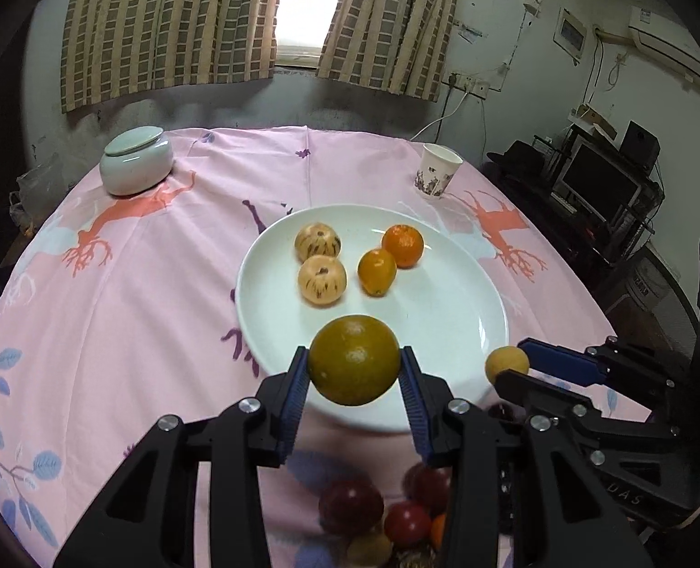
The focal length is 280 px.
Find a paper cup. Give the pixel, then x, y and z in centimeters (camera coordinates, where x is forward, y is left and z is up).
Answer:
(437, 170), at (40.9, -14.1, 18.2)

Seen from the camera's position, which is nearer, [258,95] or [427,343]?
[427,343]

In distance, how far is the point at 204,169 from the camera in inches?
15.27

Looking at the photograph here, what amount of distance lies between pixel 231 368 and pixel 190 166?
0.370 m

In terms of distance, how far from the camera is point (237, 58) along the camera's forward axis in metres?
0.630

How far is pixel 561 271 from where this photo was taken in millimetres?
369

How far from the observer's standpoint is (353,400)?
0.103m

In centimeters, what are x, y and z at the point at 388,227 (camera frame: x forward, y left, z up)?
(33.2, -4.6, 6.9)

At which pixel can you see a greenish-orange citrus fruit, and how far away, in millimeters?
[355, 358], 102 millimeters

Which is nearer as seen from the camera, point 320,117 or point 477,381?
point 477,381

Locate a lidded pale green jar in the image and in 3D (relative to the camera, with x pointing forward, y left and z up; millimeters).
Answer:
[137, 159], at (295, 317, 184)

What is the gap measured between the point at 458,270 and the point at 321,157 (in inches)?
13.03

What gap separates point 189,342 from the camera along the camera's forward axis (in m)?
0.203

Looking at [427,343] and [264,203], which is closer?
[427,343]

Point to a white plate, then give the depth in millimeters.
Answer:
[444, 339], 251 millimeters

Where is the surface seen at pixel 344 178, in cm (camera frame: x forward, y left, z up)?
(44.1, 1.0, 17.5)

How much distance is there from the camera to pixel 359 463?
0.168 meters

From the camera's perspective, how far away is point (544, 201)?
2.896ft

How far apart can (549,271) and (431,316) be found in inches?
10.11

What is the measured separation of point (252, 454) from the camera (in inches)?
2.46

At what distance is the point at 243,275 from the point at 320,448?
14.9 cm
